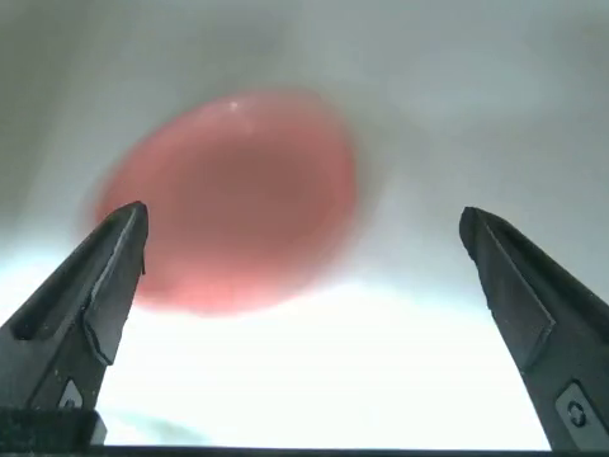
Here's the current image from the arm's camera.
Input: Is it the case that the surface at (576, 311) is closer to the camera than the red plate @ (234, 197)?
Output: yes
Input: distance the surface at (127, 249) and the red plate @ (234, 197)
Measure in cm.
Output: It comes to 18.4 centimeters.
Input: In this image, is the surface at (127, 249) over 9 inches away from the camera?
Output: no
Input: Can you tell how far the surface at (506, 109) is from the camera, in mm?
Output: The depth is 280 millimeters.
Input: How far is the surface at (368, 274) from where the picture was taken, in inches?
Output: Roughly 9.2 inches from the viewpoint.
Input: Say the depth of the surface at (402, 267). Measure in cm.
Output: Roughly 23.2 centimeters from the viewpoint.
